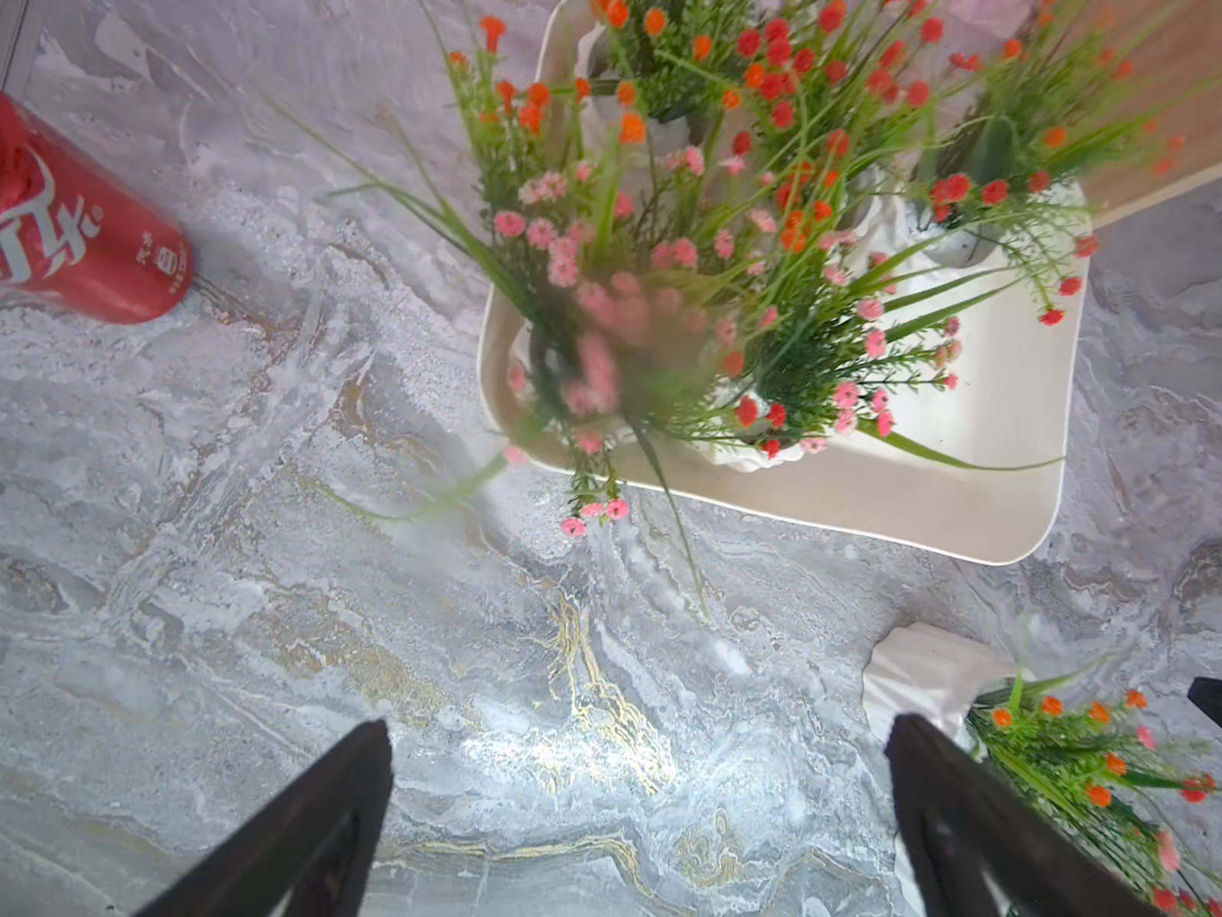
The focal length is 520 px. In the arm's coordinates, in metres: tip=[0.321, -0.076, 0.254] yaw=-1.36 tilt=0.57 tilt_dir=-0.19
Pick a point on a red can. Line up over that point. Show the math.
Red can: at (34, 224)
Where the gripper would land: (550, 557)
Gap right in the image: about -0.202 m
Gap up in the image: about 0.136 m
Image right, in the arm's axes = (cos(yaw), sin(yaw)) = (cos(-1.36), sin(-1.36)) = (0.209, -0.978)
Image up, in the arm's axes = (-sin(yaw), cos(yaw)) = (0.978, 0.209)
Move = gap right * image right + gap up * image up = -0.202 * (0.209, -0.978) + 0.136 * (0.978, 0.209) = (0.091, 0.226) m
Goal = tip + move = (0.321, -0.076) + (0.091, 0.226) = (0.412, 0.150) m
Distance to move = sqrt(0.091^2 + 0.226^2) = 0.244 m
Already lined up (within 0.02 m)? 0.244 >= 0.02, so no
